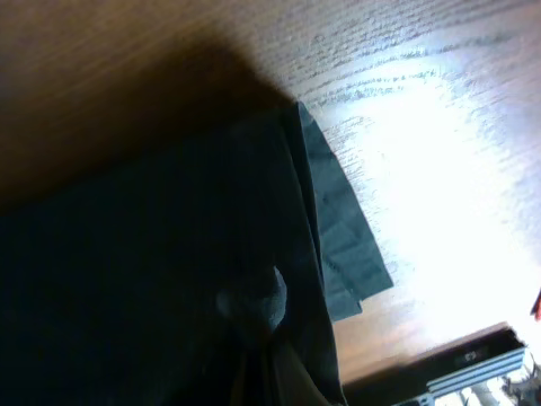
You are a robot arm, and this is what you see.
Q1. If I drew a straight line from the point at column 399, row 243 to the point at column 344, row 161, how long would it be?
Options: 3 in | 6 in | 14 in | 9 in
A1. 3 in

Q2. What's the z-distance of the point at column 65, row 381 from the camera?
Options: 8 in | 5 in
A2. 8 in

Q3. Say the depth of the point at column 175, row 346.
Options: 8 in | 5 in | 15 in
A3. 8 in

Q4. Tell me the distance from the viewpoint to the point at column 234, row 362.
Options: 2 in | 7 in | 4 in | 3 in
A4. 3 in

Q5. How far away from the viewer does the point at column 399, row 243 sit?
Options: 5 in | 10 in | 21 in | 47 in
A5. 10 in

